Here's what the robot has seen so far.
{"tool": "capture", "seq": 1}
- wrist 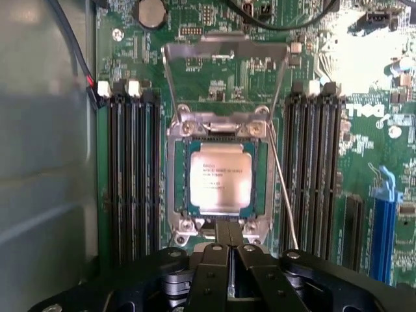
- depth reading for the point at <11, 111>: 113 mm.
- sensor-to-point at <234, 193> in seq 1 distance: 179 mm.
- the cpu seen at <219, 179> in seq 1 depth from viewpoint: 179 mm.
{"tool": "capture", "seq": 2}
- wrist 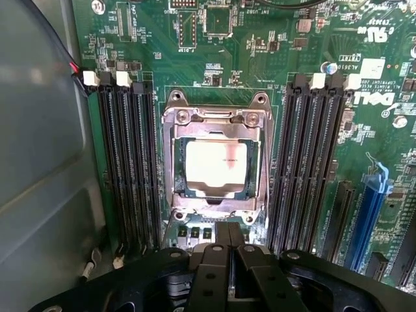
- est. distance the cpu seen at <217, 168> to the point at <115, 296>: 114 mm.
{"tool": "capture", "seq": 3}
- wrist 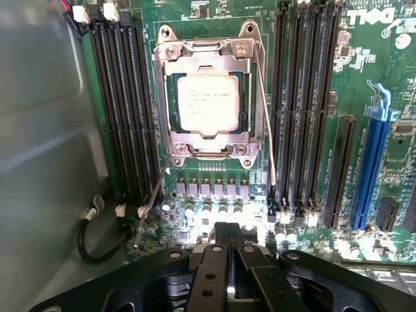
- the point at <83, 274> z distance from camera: 194 mm.
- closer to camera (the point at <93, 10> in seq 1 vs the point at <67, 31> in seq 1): The point at <67, 31> in seq 1.
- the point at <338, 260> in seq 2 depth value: 217 mm.
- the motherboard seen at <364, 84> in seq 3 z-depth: 169 mm.
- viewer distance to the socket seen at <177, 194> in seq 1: 188 mm.
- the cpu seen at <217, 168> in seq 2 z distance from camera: 182 mm.
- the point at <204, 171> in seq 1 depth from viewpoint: 178 mm.
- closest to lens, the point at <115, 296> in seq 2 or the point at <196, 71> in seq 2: The point at <115, 296> in seq 2.
